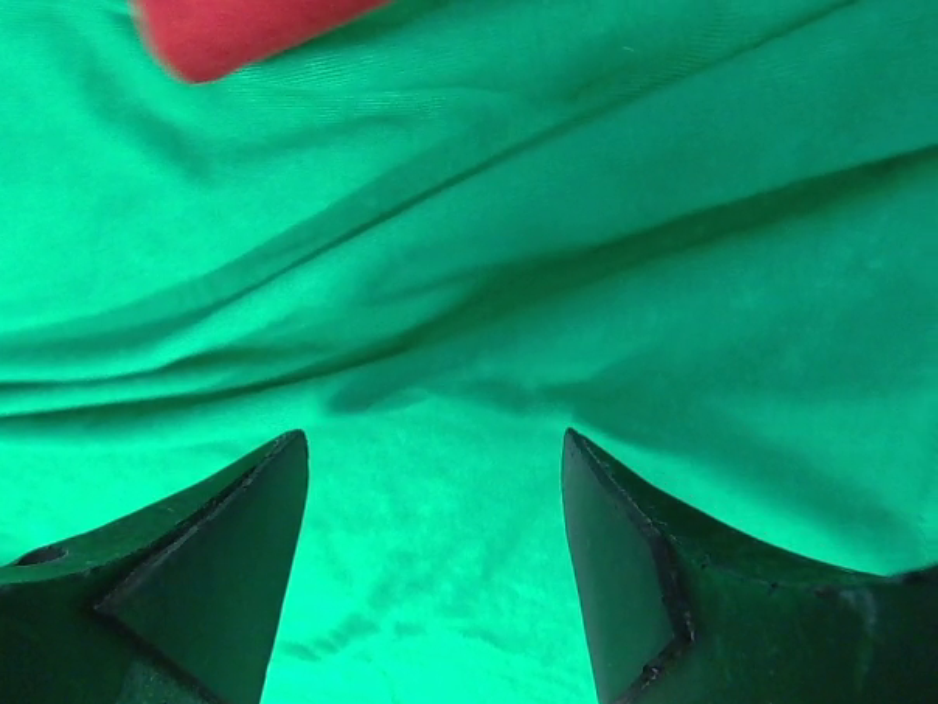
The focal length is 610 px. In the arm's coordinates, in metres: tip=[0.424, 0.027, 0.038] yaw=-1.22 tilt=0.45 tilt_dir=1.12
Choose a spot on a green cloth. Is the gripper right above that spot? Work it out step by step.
Green cloth: pixel (457, 232)
Spot straight below the gripper: (463, 391)
Error right in the image ≈ 0.000 m
Error up in the image ≈ 0.046 m
Image right, in the arm's axes = (cos(yaw), sin(yaw)) = (cos(-1.22), sin(-1.22)) = (0.344, -0.939)
Image up, in the arm's axes = (-sin(yaw), cos(yaw)) = (0.939, 0.344)
Move = error right * image right + error up * image up = 0.000 * (0.344, -0.939) + 0.046 * (0.939, 0.344) = (0.043, 0.016) m
Goal = tip + move = (0.424, 0.027) + (0.043, 0.016) = (0.467, 0.043) m
Length of the move = sqrt(0.043^2 + 0.016^2) = 0.046 m
Lined up (within 0.02 m)? 0.046 >= 0.02, so no
